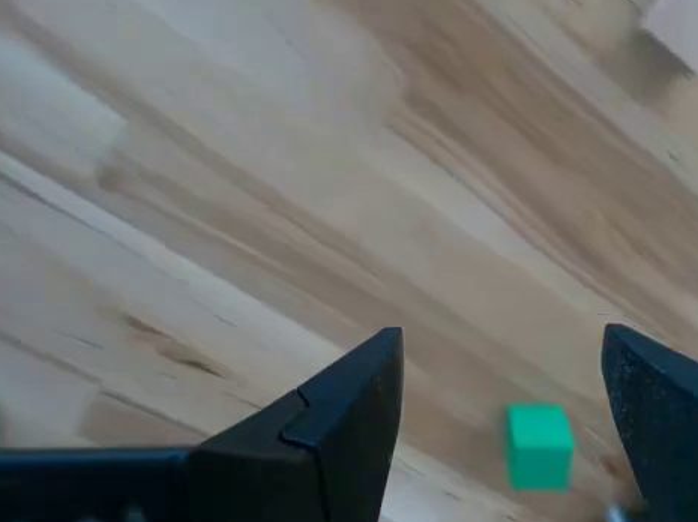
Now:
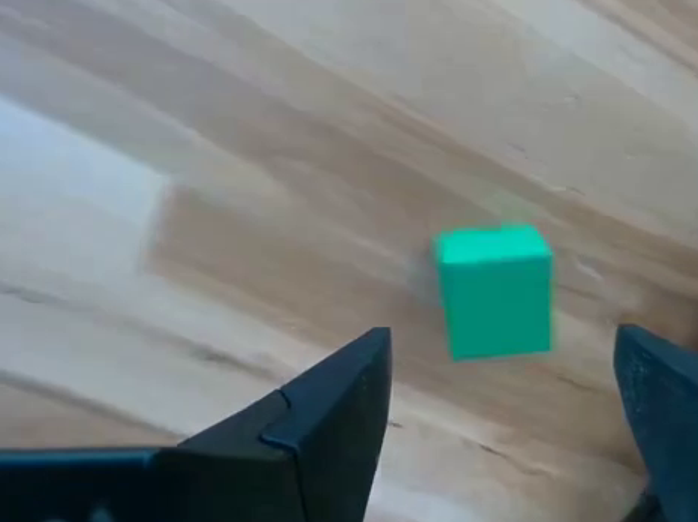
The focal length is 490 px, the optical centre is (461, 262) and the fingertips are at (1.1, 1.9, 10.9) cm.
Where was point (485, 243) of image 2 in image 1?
[535, 428]
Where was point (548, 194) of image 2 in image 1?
[572, 392]
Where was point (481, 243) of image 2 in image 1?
[533, 427]
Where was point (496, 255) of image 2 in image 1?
[542, 441]
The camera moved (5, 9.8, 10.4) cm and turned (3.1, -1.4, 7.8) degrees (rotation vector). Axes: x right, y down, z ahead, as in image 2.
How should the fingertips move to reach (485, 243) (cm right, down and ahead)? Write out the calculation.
Match in image 1: (535, 428)
Lens distortion: small
Corrected for the turn = (535, 428) rotated by (-3.1, 1.4, -7.8) degrees = (573, 446)
Parallax in y = 446 - 243 = 203 px
Pixels from centre = 446 - 262 = 184 px
Depth = (focal length · move down - pixels from centre · move ahead) / parallax = (490 · 9.8 - 184 · 10.4) / 203 = (4802 - 1913.6) / 203 = 2888.4 / 203 = 14.2 cm
Right of the camera = (x - centre x) · depth / focal length = (485 - 461) · 14.2 / 490 = 0.7 cm
Down from the camera = (y - centre y) · depth / focal length = (243 - 262) · 14.2 / 490 = -0.6 cm
From the fingertips = (right, down, depth) - fingertips = (0.7, -0.6, 14.2) - (1.1, 1.9, 10.9) = (-0.4, -2.5, 3.3) cm
Between the fingers? no
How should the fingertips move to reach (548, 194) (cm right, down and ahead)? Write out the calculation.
Match in image 1: (572, 392)
Lens distortion: small
Corrected for the turn = (572, 392) rotated by (-3.1, 1.4, -7.8) degrees = (605, 404)
Parallax in y = 404 - 194 = 210 px
Pixels from centre = 404 - 262 = 142 px
Depth = (focal length · move down - pixels from centre · move ahead) / parallax = (490 · 9.8 - 142 · 10.4) / 210 = (4802 - 1476.8) / 210 = 3325.2 / 210 = 15.8 cm
Right of the camera = (x - centre x) · depth / focal length = (548 - 461) · 15.8 / 490 = 2.8 cm
Down from the camera = (y - centre y) · depth / focal length = (194 - 262) · 15.8 / 490 = -2.2 cm
From the fingertips = (right, down, depth) - fingertips = (2.8, -2.2, 15.8) - (1.1, 1.9, 10.9) = (1.7, -4.1, 4.9) cm
Between the fingers? no
